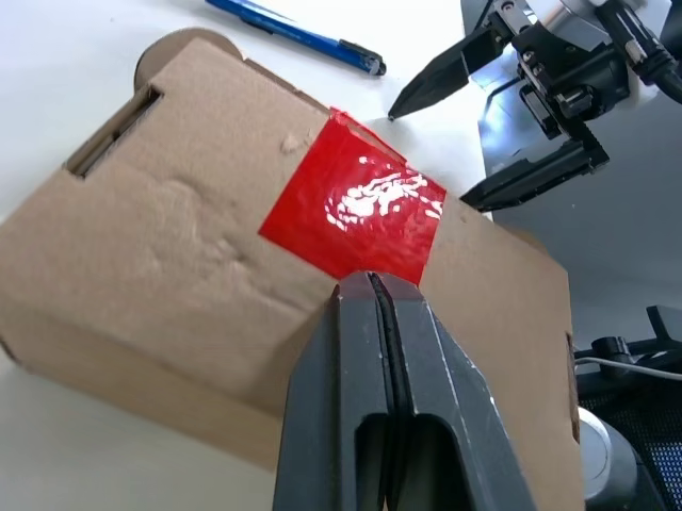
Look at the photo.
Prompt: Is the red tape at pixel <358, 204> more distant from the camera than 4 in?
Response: yes

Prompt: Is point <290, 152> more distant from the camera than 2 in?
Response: yes

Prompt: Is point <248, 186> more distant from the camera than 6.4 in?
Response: no

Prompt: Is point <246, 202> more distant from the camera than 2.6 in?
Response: yes

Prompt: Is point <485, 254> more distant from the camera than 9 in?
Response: no

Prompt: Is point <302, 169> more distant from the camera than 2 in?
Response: yes

